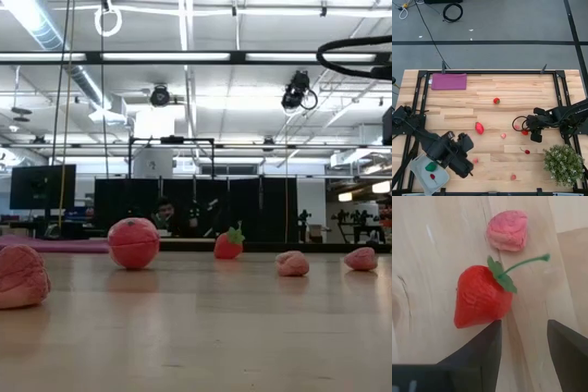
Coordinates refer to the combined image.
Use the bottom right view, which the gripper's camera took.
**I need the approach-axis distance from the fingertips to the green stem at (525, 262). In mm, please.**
Estimated 41 millimetres.

